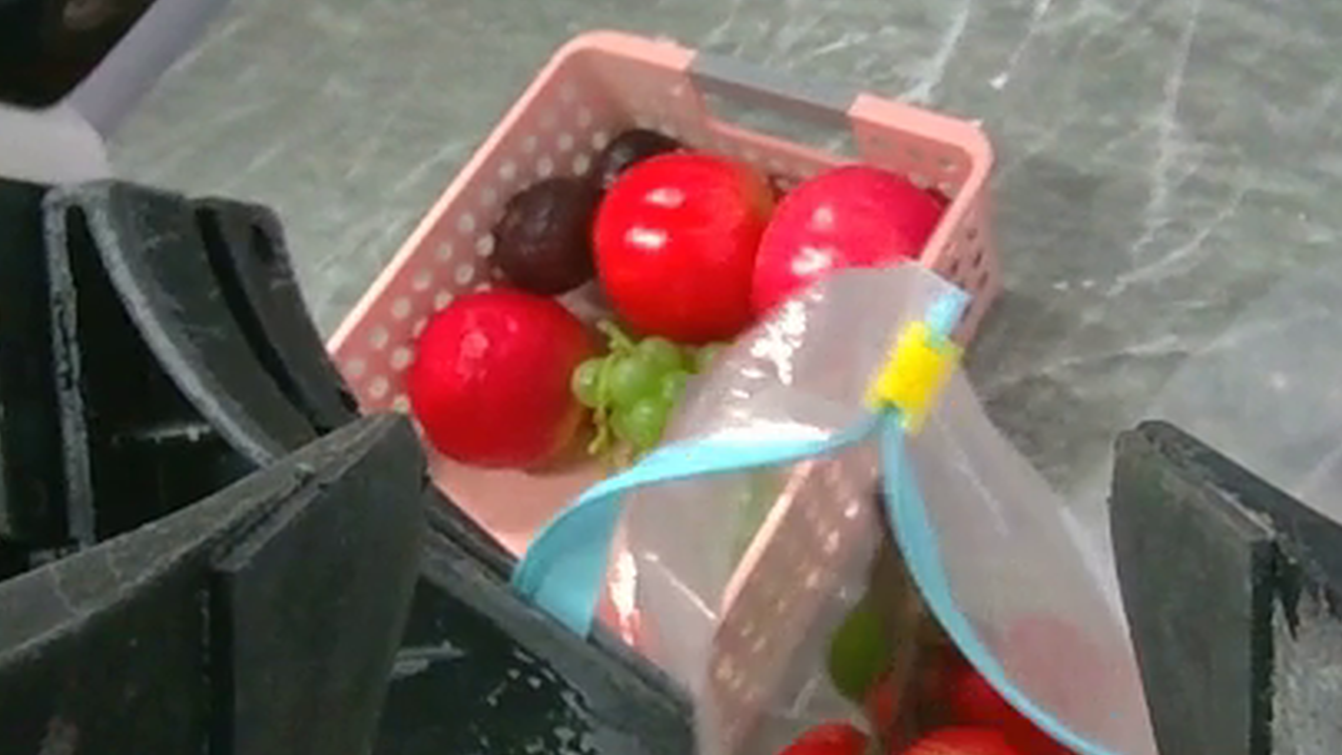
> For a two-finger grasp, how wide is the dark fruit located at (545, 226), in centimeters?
about 4.2 centimetres
